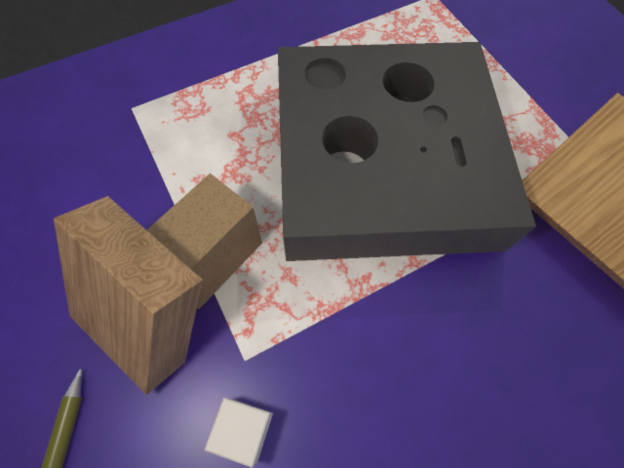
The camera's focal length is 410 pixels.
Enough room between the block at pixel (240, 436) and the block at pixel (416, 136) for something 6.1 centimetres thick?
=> Yes.
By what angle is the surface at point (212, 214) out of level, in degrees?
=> 0
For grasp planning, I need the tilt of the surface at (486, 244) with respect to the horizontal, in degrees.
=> 90
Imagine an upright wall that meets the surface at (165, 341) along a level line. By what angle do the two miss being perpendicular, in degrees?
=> 90
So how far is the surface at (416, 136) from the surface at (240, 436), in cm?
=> 29.5
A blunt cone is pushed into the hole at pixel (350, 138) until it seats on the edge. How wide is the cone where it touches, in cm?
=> 5.3
